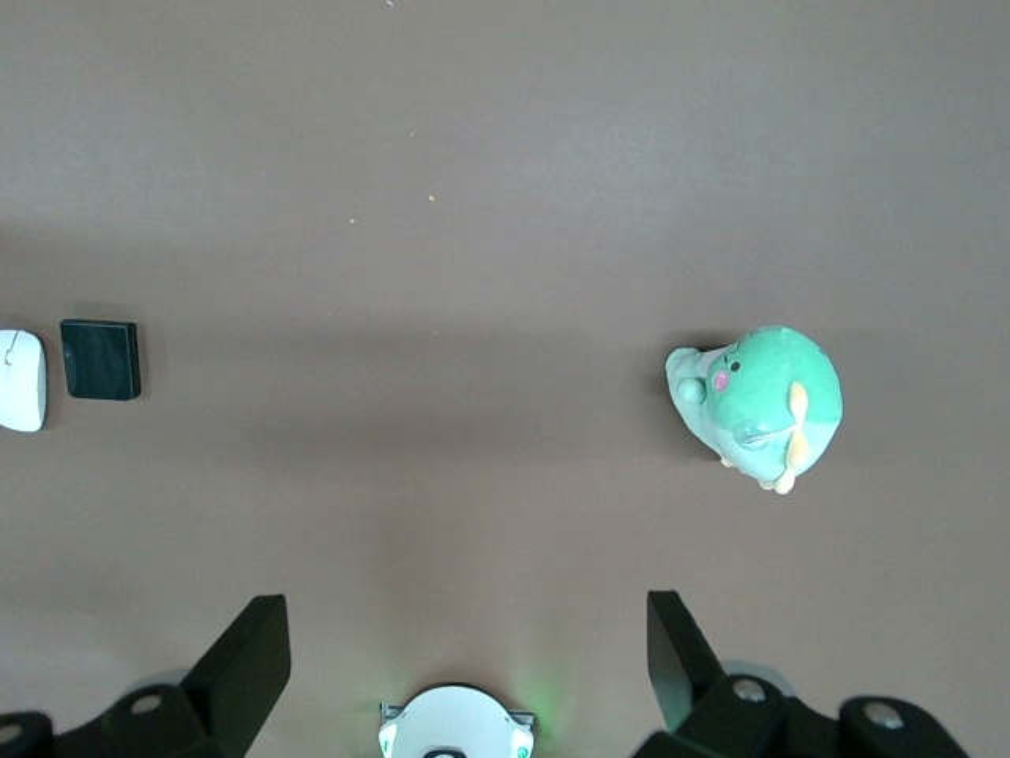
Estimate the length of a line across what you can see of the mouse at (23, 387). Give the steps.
Real size ≈ 11.2 cm
Edges: (23, 330), (23, 431)
Apparent size = 431 - 330 = 101 px
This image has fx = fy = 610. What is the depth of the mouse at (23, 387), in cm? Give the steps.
Depth = focal length × real size / apparent size = 610 × 11.2 / 101 = 67.6 cm
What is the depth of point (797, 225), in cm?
59.6
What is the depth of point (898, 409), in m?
0.635
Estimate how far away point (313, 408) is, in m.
0.662
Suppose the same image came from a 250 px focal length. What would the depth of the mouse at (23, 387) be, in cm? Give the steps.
Depth = focal length × real size / apparent size = 250 × 11.2 / 101 = 27.7 cm
